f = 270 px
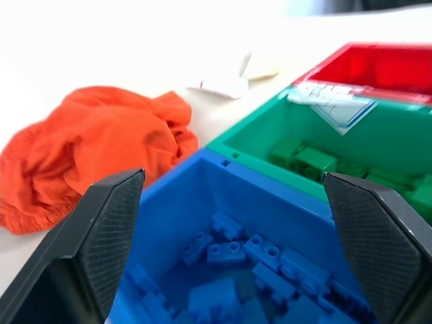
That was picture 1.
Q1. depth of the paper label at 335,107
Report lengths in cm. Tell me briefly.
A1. Roughly 24.2 cm.

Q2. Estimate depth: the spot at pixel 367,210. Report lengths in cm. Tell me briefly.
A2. Estimated at 7.3 cm.

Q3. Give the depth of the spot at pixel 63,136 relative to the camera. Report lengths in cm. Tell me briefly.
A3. 28.5 cm from the camera.

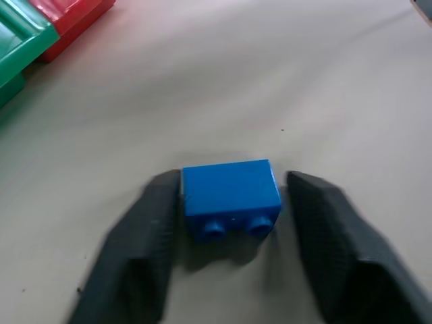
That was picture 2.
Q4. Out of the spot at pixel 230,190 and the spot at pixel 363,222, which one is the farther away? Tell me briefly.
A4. Probably the spot at pixel 230,190.

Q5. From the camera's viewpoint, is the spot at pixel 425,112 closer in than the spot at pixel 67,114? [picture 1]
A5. Yes.

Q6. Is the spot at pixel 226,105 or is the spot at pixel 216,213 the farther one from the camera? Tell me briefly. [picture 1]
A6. The spot at pixel 226,105 is farther.

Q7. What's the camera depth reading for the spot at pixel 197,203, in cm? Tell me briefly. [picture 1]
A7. Close to 22.8 cm.

